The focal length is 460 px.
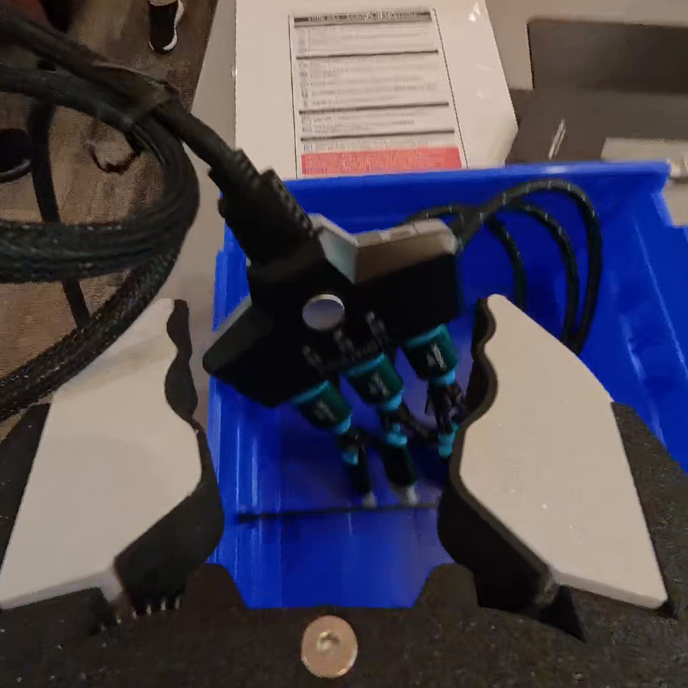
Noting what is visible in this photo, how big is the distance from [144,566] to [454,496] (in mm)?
46

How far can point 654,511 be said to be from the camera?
70mm

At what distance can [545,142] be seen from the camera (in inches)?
13.28

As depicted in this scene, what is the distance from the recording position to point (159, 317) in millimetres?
110

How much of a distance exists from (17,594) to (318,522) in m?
0.214

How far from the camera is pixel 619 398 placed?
0.252 meters

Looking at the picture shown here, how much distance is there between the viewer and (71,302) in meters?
0.218

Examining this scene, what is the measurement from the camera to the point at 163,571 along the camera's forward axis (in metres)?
0.068

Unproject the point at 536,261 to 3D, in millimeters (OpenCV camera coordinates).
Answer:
(116, -50, 285)

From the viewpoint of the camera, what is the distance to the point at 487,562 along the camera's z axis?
7.1cm

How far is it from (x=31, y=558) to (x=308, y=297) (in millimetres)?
108

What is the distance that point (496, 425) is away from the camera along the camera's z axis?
0.084 metres

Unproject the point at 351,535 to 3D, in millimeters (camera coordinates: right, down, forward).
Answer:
(3, 105, 257)

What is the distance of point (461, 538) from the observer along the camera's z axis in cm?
7.4

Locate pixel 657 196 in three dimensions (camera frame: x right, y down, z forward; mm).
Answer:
(147, -70, 223)
